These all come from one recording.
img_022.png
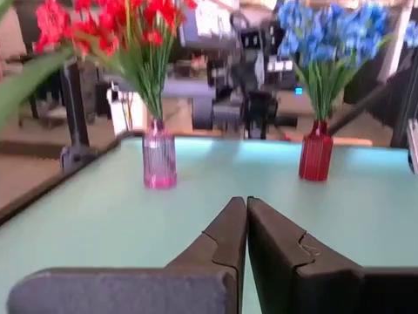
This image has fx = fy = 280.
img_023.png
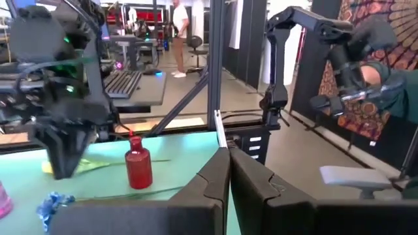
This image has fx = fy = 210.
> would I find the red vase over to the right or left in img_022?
Right
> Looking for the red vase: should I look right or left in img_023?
Left
